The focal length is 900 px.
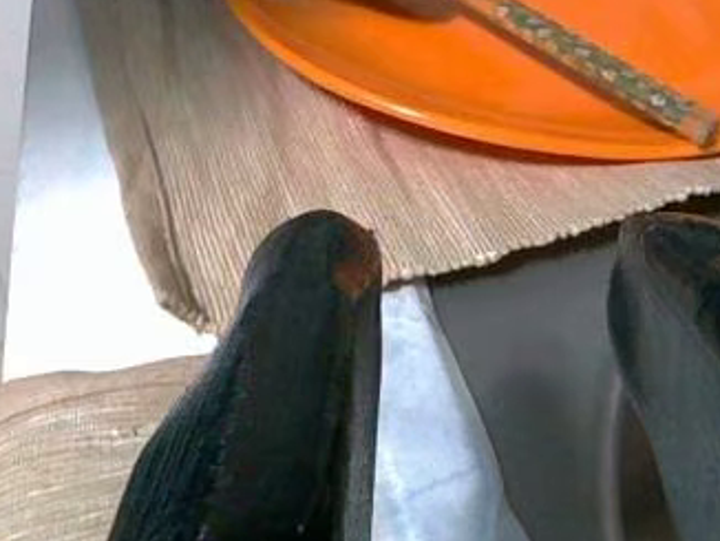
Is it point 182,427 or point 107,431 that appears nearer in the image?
point 182,427

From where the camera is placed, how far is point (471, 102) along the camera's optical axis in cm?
24.2

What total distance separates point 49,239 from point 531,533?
12.5 centimetres

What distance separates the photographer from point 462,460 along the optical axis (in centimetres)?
16.5

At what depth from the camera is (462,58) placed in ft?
0.860

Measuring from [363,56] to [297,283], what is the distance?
18.5 centimetres

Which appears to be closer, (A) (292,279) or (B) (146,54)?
(A) (292,279)

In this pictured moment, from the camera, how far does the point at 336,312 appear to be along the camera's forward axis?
0.079 metres

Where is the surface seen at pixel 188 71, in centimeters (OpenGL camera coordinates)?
(-4.9, 5.7, -25.3)

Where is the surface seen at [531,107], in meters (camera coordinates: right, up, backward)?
(0.049, 0.046, -0.245)

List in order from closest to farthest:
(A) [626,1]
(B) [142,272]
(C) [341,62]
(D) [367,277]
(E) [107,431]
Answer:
(D) [367,277], (E) [107,431], (B) [142,272], (C) [341,62], (A) [626,1]

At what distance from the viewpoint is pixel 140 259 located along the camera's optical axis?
20.1 centimetres

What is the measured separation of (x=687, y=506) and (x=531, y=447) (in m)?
0.087

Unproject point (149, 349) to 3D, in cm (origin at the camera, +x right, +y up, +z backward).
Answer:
(-4.2, -1.5, -18.4)

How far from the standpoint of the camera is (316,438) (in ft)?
0.214

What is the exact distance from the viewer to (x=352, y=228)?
9.8 centimetres

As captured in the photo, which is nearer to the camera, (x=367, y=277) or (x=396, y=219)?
(x=367, y=277)

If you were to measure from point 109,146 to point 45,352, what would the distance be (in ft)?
0.214

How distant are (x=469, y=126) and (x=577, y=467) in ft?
0.303

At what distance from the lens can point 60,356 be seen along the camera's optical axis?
0.606ft

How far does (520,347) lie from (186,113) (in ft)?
0.365

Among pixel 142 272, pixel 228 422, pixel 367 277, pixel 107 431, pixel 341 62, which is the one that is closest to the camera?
pixel 228 422

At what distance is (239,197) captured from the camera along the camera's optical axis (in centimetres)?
21.4
